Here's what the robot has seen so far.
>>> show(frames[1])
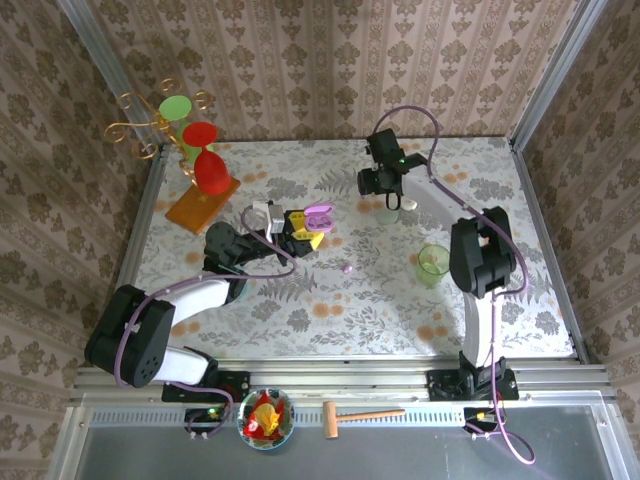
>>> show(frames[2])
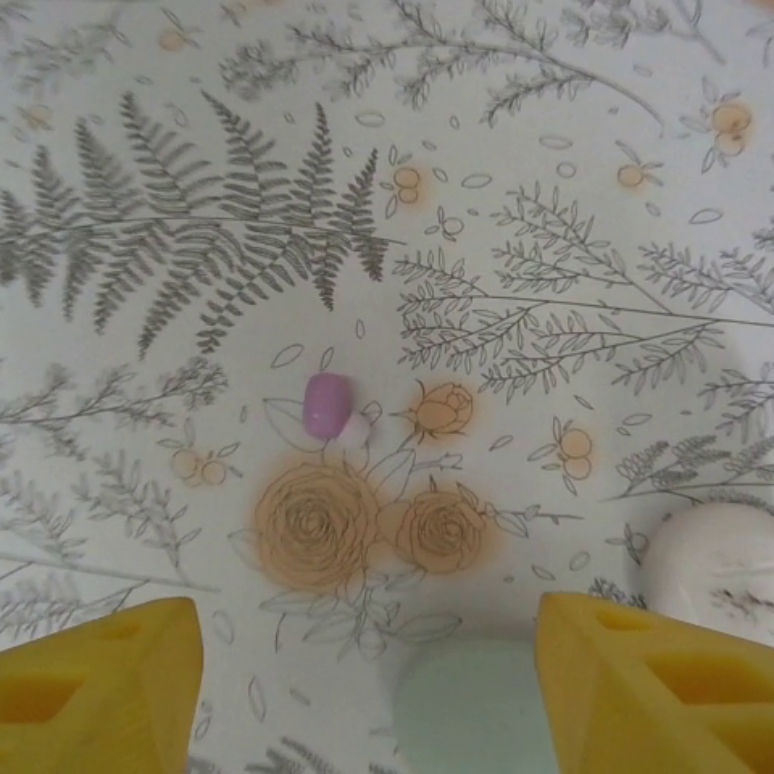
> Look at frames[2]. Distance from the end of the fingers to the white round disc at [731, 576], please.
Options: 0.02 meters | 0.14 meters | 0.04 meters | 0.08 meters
0.14 meters
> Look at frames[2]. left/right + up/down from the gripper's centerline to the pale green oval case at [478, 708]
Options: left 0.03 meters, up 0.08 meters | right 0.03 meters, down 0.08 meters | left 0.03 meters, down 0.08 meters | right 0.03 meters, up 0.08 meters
right 0.03 meters, down 0.08 meters
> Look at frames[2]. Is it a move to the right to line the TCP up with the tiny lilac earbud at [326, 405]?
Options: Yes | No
No
